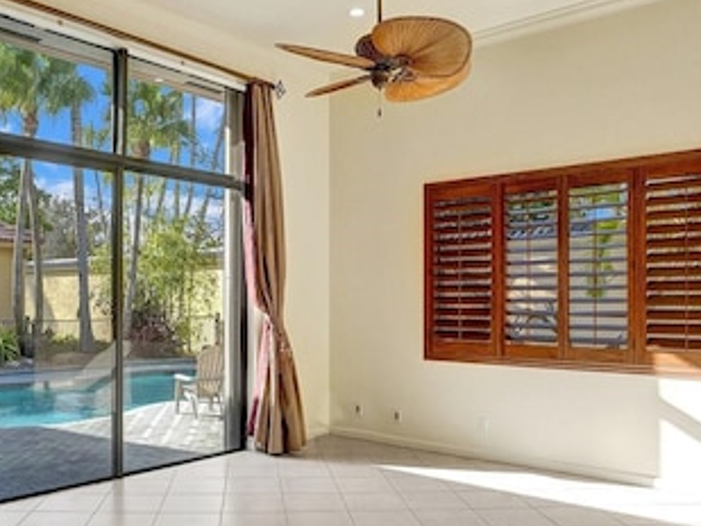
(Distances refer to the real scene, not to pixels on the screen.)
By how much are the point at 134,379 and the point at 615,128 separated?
161 inches

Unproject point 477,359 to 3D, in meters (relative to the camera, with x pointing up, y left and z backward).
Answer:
(-0.83, -1.04, -5.81)

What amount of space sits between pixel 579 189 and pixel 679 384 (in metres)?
1.58

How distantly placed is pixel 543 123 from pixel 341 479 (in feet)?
10.6

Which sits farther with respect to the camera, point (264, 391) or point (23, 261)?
point (264, 391)

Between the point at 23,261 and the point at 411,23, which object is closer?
the point at 411,23

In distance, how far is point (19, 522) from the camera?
151 inches

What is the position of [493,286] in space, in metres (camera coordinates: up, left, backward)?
(-0.21, -1.15, -5.75)

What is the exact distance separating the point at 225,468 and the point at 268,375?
900 millimetres

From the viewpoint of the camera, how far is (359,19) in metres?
5.42

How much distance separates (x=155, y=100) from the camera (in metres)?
5.33

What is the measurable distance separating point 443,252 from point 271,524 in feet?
9.59

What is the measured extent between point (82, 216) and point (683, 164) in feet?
14.0

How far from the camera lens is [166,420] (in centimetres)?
540

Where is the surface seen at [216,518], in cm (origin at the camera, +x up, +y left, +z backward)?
(-161, 86, -408)

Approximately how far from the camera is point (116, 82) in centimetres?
496

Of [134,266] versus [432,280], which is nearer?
[134,266]

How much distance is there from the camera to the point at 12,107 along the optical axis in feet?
14.3

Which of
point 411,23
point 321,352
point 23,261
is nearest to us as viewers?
point 411,23

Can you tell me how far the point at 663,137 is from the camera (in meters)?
5.12

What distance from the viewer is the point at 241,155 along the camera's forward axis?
19.5ft

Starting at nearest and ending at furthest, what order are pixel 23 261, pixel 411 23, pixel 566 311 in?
pixel 411 23, pixel 23 261, pixel 566 311

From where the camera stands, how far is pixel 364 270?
21.4 feet
